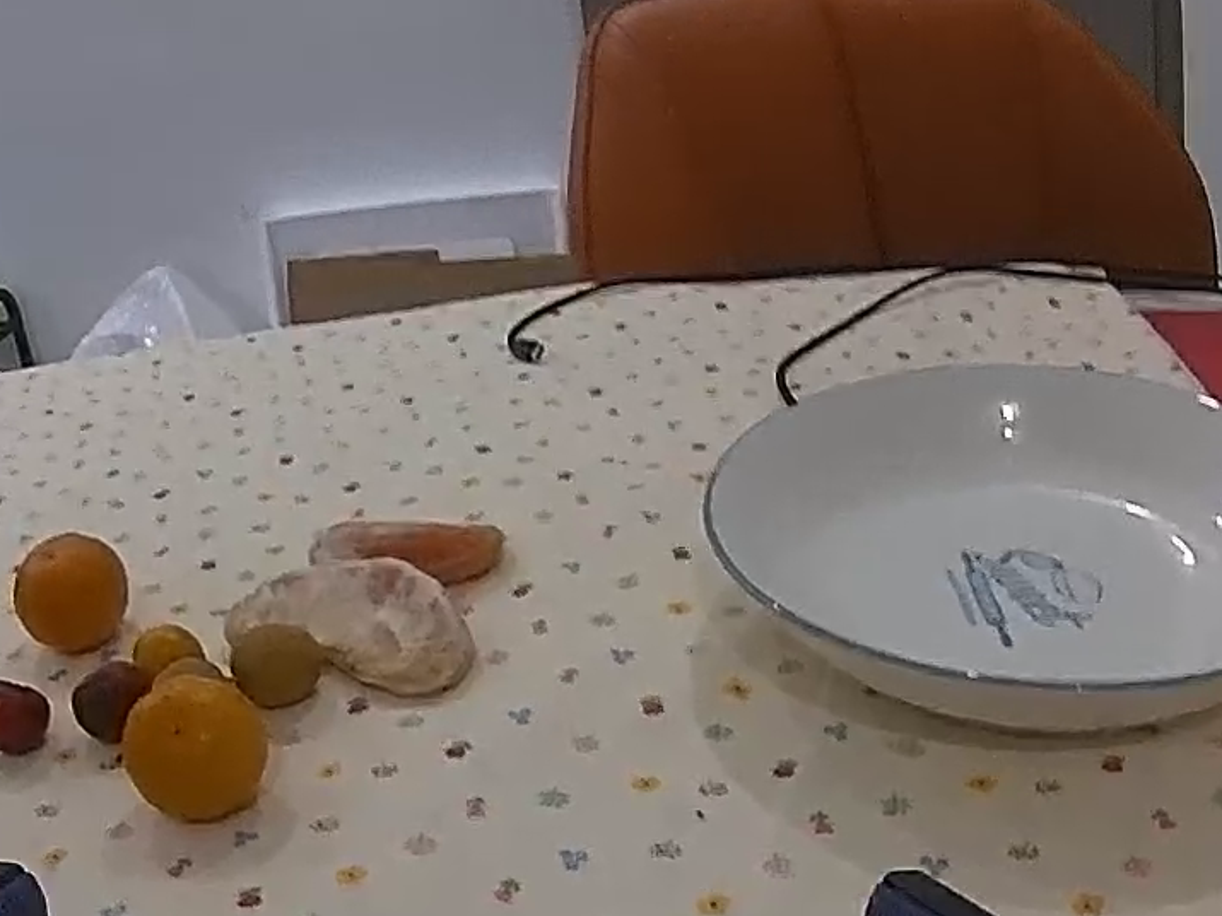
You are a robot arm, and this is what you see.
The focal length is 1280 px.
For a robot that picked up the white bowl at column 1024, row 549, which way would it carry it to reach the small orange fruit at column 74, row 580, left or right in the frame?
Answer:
left
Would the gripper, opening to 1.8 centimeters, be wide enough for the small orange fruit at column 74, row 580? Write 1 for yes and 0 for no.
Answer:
0
